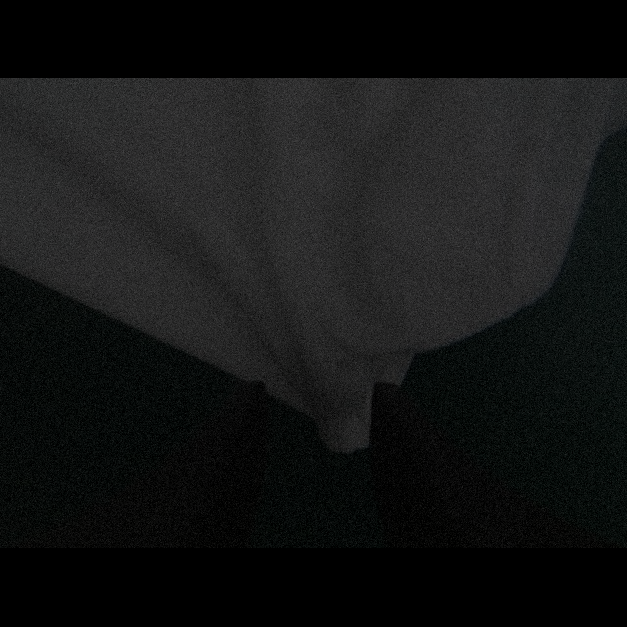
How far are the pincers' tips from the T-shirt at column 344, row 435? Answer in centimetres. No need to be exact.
Roughly 6 centimeters
